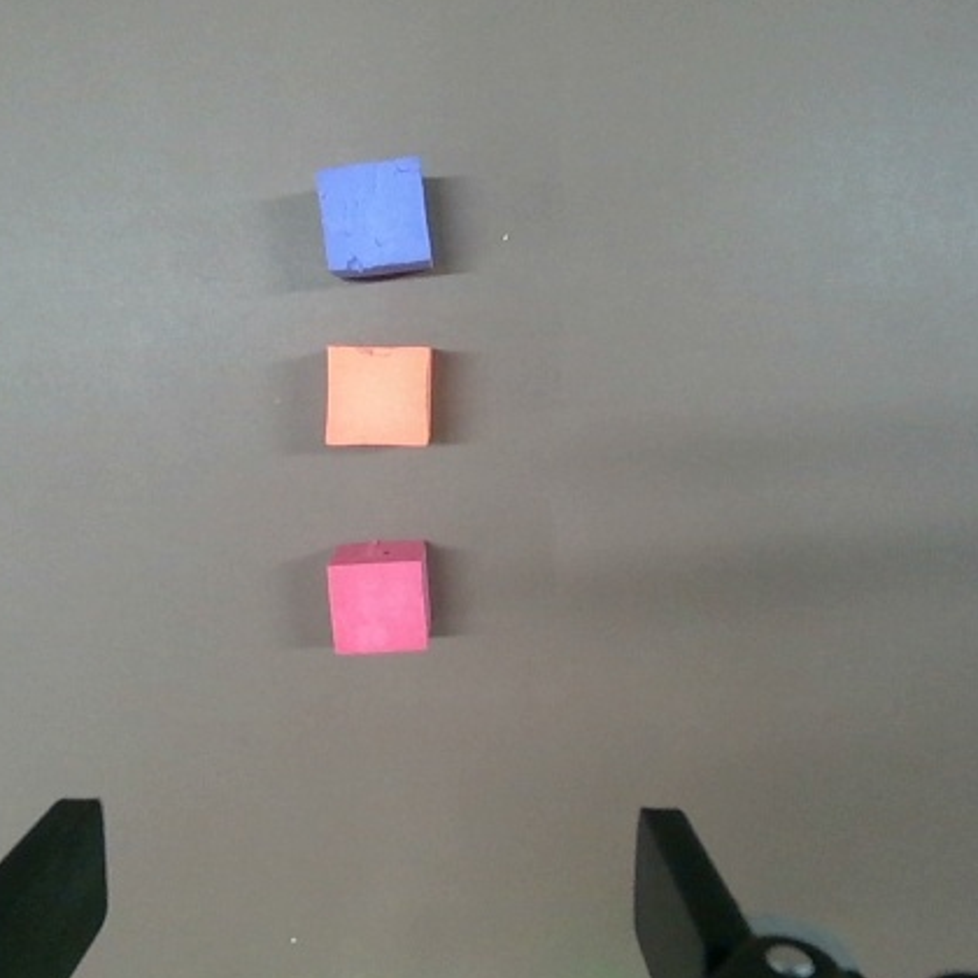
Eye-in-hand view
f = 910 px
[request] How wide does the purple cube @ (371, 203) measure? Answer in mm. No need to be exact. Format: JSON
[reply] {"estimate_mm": 60}
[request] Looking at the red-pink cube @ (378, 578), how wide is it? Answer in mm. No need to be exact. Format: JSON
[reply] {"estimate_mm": 60}
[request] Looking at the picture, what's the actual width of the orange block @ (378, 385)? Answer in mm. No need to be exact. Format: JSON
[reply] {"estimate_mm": 61}
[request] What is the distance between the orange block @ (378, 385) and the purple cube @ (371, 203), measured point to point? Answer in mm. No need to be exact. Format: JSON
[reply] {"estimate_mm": 105}
